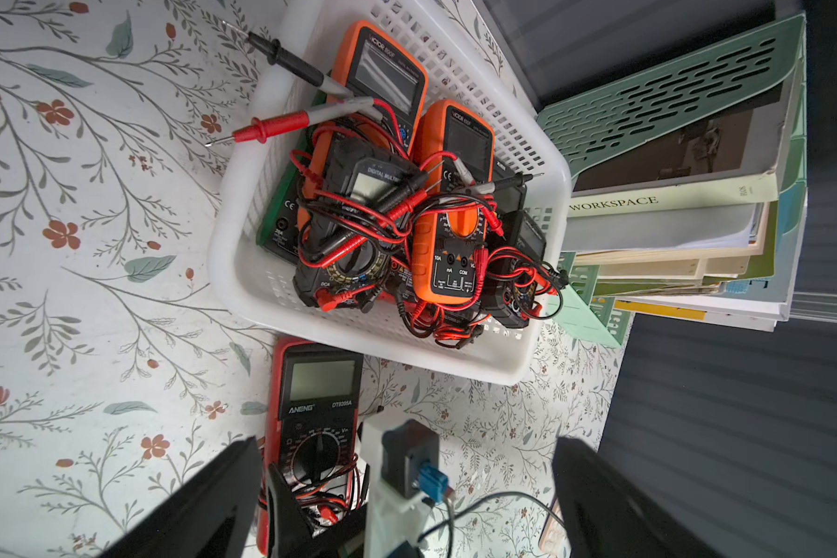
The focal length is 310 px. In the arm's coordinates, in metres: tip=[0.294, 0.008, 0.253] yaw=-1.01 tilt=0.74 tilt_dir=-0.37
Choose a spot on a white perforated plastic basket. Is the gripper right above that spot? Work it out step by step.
White perforated plastic basket: at (317, 23)
Where the gripper would land: (250, 324)
Gap right in the picture ≈ 0.029 m
Gap up in the picture ≈ 0.204 m
Picture right, in the arm's axes = (cos(yaw), sin(yaw)) = (cos(-1.01), sin(-1.01)) = (0.532, -0.847)
Picture up, in the arm's axes = (-sin(yaw), cos(yaw)) = (0.847, 0.532)
Move = gap right × picture right + gap up × picture up = 0.029 × (0.532, -0.847) + 0.204 × (0.847, 0.532) = (0.188, 0.084) m
Goal = tip + move = (0.294, 0.008) + (0.188, 0.084) = (0.482, 0.092) m
Distance to move = √(0.188² + 0.084²) = 0.206 m
Lined up (within 0.02 m)? 0.206 ≥ 0.02, so no
